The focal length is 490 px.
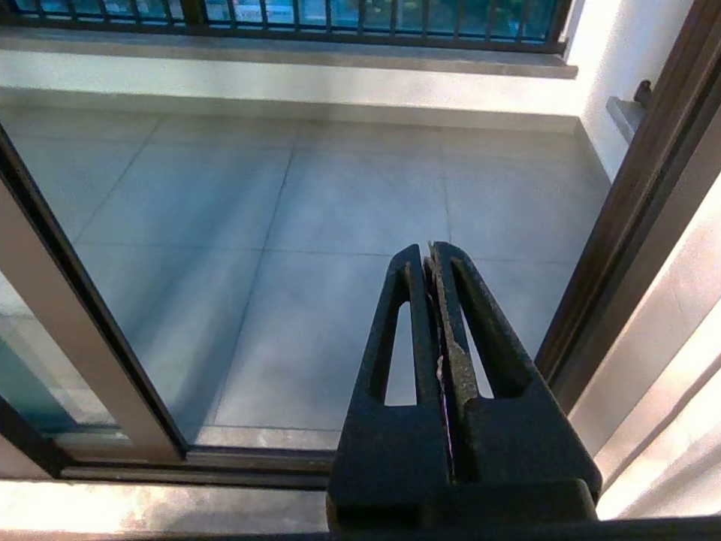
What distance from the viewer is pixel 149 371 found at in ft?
4.08

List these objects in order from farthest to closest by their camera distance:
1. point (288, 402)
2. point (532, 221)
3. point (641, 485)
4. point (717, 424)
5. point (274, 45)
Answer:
point (274, 45) > point (532, 221) > point (288, 402) > point (641, 485) > point (717, 424)

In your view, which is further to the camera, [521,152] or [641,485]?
[521,152]

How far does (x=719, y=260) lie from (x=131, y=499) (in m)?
1.10

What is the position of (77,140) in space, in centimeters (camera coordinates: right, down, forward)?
(-110.1, -50.9, 194.1)

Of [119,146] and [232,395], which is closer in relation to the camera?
[232,395]

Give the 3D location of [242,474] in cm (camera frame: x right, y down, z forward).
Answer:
(-24.6, 43.0, 102.5)

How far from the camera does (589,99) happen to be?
6.334 ft

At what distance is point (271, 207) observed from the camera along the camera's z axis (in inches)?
65.65

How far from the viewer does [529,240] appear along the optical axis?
152.5 centimetres

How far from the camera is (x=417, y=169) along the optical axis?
71.03 inches

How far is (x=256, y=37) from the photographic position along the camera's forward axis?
1.97 m

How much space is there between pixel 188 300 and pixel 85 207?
0.60 meters

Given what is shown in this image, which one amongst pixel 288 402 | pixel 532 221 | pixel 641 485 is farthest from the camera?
pixel 532 221

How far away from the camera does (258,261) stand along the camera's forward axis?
1498 mm

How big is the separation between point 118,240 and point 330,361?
2.709 feet

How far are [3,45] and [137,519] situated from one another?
6.387 feet

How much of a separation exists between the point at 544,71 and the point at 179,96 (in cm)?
151.4

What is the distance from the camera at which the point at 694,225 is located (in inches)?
17.43

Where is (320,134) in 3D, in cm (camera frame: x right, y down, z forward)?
(-15.9, -54.8, 196.6)

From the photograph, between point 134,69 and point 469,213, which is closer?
point 469,213

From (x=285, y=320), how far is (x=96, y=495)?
1.877 feet

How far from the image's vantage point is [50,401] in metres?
1.01
